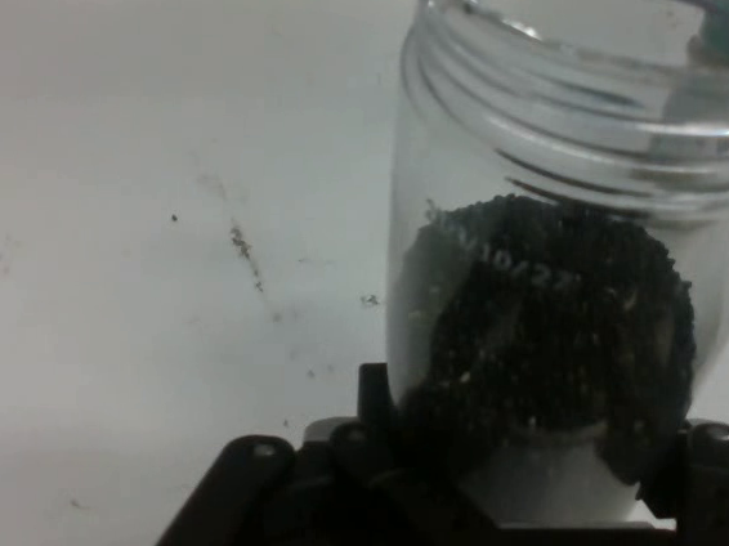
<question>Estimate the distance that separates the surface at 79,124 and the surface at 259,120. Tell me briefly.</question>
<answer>About 8.4 centimetres, straight-line.</answer>
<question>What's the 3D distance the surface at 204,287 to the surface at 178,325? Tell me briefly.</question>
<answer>Just about 2.0 centimetres.</answer>
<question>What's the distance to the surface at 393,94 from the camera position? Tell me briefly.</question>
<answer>About 40.5 centimetres.</answer>
